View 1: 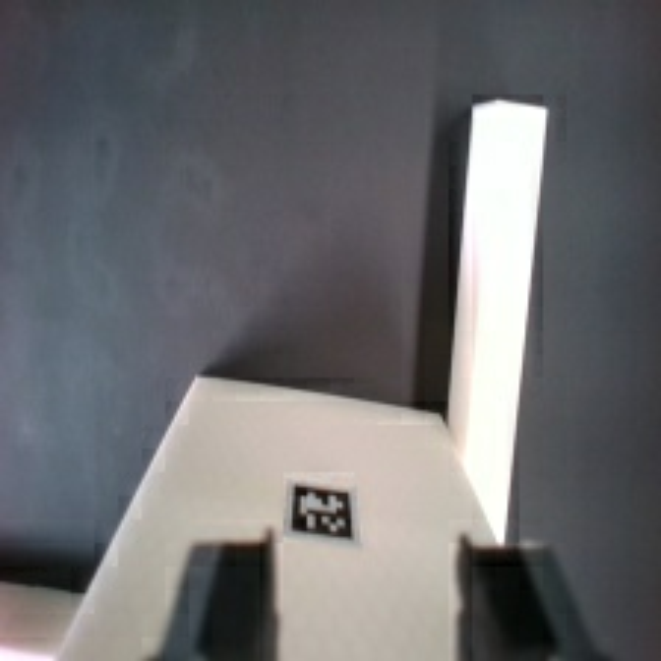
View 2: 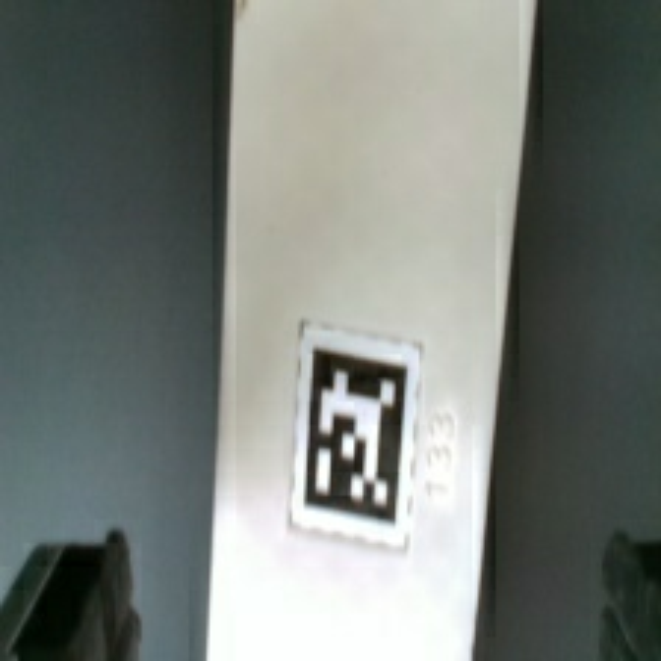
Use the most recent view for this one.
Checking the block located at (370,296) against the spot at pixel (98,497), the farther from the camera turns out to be the spot at pixel (98,497).
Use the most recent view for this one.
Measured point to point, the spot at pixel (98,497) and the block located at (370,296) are 90 mm apart.
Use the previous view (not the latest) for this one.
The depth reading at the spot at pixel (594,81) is 217 mm.
